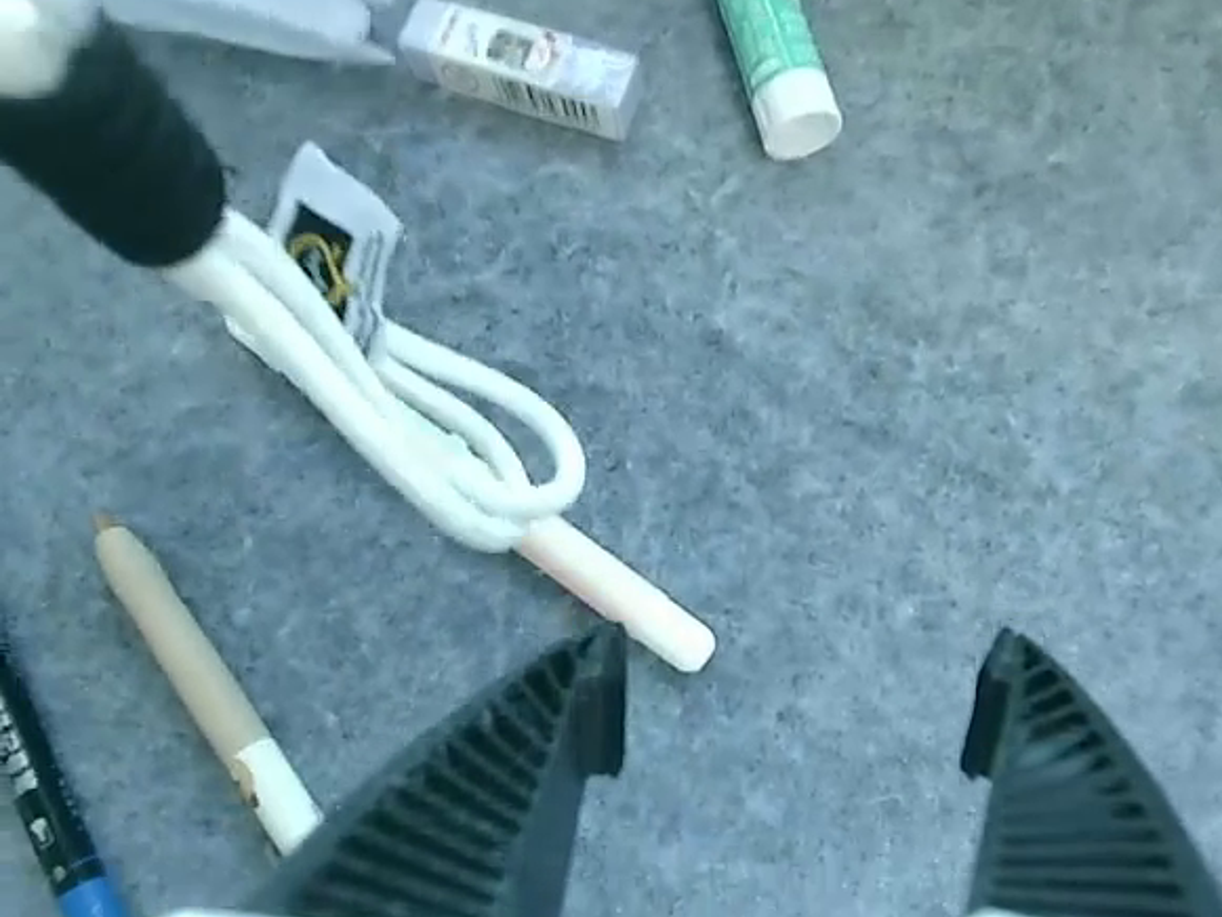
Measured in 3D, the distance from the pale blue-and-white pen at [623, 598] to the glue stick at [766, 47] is 13.6 centimetres.
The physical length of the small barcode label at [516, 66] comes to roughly 6.2 centimetres.
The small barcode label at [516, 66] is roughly 2.0 centimetres across.
